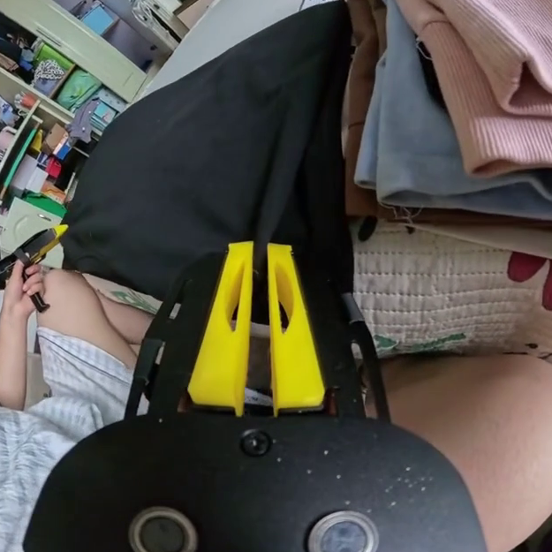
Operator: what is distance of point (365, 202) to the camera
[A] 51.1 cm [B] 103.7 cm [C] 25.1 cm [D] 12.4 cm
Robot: [C]
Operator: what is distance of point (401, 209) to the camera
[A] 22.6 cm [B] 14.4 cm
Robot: [A]
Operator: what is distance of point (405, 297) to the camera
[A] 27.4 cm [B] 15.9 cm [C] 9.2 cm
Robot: [A]
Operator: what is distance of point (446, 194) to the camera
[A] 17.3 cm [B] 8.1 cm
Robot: [A]
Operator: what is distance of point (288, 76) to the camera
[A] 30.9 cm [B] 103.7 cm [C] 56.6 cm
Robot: [A]
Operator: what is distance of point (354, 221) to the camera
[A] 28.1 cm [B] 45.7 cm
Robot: [A]
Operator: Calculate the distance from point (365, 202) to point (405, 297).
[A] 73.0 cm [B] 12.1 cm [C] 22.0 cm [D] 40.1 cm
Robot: [B]
